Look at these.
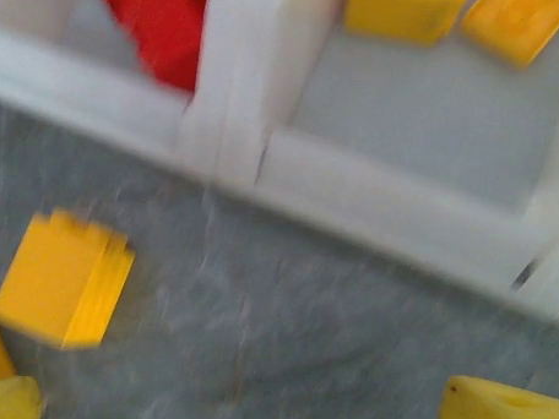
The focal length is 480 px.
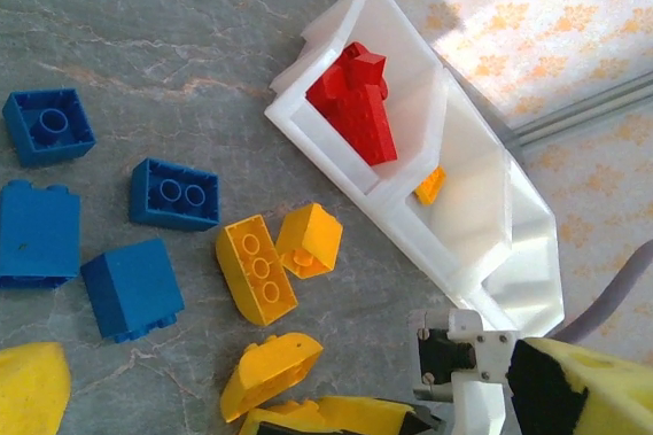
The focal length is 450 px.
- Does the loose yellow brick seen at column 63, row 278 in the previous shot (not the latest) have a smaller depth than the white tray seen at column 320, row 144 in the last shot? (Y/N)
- Y
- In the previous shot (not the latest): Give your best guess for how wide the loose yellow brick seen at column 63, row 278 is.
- 4.3cm
